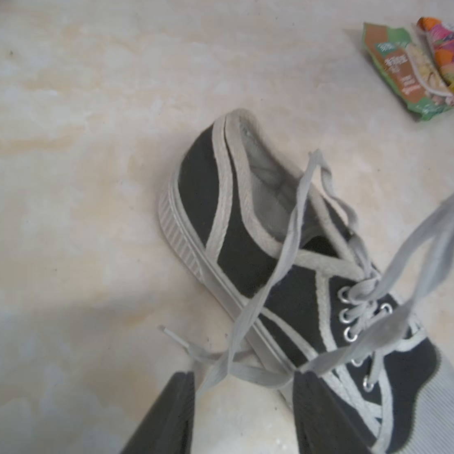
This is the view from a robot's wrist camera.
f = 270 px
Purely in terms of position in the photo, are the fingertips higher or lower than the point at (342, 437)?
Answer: The fingertips are higher in the photo.
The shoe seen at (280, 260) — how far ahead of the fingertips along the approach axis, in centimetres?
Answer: About 4.4 cm.
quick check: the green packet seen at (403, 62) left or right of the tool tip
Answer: For the green packet seen at (403, 62), it's right.
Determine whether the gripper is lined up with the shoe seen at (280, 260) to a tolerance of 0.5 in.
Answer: Nope.
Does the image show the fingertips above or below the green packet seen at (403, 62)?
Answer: The fingertips appear below the green packet seen at (403, 62) in the image.
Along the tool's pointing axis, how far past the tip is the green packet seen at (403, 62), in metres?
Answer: 0.351 m ahead.
